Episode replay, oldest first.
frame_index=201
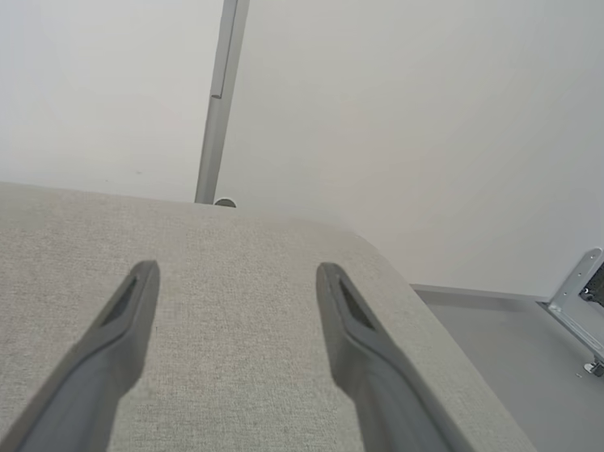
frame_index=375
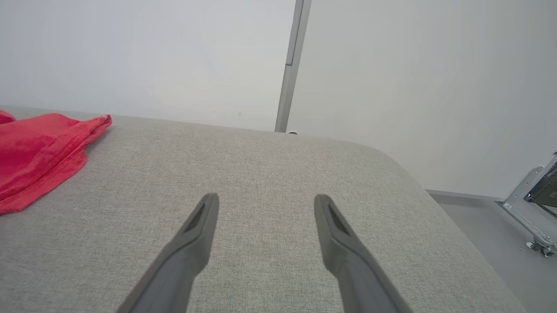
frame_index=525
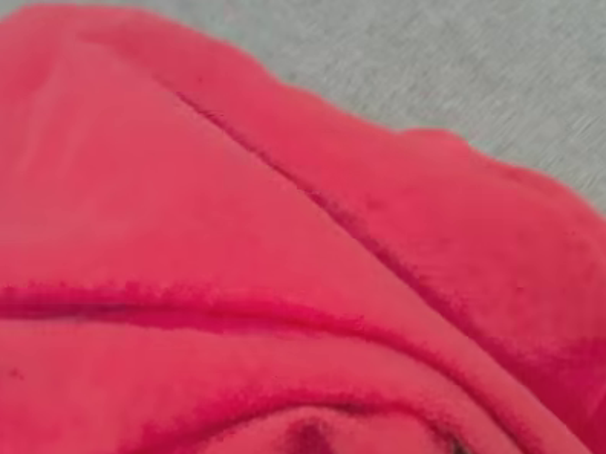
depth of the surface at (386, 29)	0.275 m
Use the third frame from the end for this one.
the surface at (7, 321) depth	0.228 m
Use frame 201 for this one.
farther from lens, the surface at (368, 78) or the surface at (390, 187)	The surface at (390, 187)
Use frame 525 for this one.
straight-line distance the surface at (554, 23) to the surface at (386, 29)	0.061 m
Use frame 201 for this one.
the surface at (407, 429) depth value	0.066 m
